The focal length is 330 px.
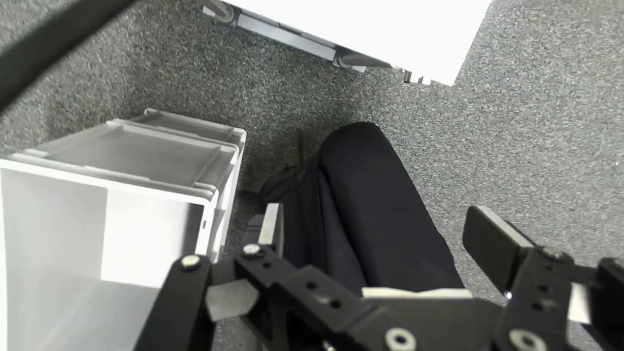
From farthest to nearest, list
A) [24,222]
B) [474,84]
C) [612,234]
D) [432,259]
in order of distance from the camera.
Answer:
[612,234] > [474,84] > [24,222] > [432,259]

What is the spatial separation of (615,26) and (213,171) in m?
1.651

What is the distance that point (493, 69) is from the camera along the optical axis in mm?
1353

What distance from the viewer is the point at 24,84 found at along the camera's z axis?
17.9 cm

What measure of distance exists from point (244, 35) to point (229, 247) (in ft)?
2.962

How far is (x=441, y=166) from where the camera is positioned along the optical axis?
147.9 centimetres

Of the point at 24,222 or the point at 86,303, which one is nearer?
the point at 24,222

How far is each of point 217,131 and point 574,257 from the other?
1855 millimetres

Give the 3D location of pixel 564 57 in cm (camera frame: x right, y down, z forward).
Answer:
(104.7, -47.8, 135.8)

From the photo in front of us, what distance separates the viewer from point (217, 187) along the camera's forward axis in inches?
28.87

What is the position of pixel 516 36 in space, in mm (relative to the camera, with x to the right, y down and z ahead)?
(826, -548, 1316)

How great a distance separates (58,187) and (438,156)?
1348mm

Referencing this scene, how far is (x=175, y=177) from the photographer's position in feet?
2.437

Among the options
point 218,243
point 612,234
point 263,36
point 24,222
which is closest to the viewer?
point 24,222

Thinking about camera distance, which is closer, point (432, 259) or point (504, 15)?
point (432, 259)

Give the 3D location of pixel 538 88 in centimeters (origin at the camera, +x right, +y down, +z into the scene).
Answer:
(96.6, -36.0, 139.4)

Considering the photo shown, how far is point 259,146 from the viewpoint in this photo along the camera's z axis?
4.544ft

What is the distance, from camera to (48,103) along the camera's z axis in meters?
1.270

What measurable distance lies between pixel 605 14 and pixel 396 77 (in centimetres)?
85.2

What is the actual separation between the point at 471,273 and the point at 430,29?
1.468m

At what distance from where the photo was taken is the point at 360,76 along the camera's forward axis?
1323mm

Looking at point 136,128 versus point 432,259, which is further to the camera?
point 136,128

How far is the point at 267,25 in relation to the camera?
46.25 inches
